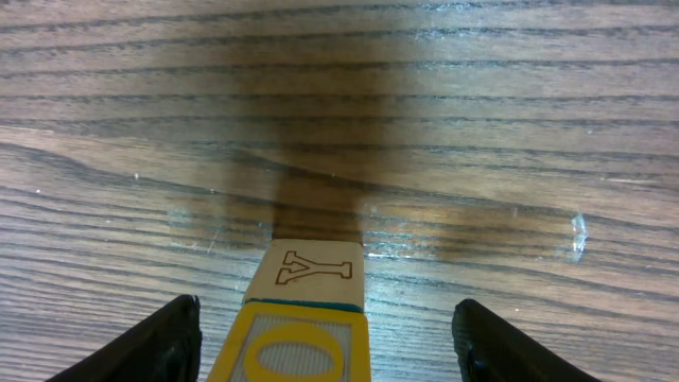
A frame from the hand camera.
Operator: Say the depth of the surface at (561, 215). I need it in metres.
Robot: 0.103 metres
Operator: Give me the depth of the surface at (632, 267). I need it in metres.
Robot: 0.108 metres
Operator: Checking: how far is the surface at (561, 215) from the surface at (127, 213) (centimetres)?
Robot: 13.7 centimetres
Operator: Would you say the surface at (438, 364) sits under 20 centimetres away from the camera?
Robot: yes
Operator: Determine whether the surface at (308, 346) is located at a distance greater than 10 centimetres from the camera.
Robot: no
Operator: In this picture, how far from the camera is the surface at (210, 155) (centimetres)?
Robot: 10.4 centimetres
